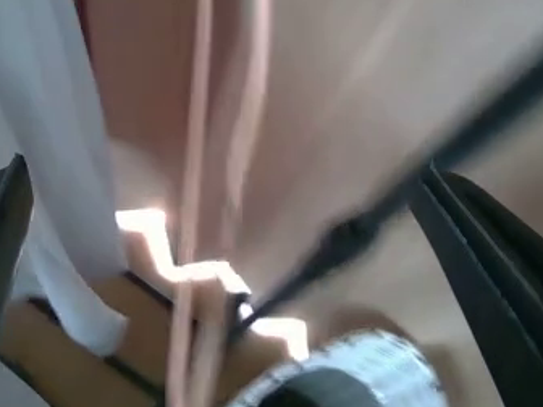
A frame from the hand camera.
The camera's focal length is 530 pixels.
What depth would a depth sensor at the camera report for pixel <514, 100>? Approx. 22.9 centimeters
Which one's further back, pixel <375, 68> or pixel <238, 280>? Pixel <238, 280>
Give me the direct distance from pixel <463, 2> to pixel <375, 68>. Approx. 10.5 centimeters
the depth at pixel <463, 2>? Approx. 46.8 centimeters
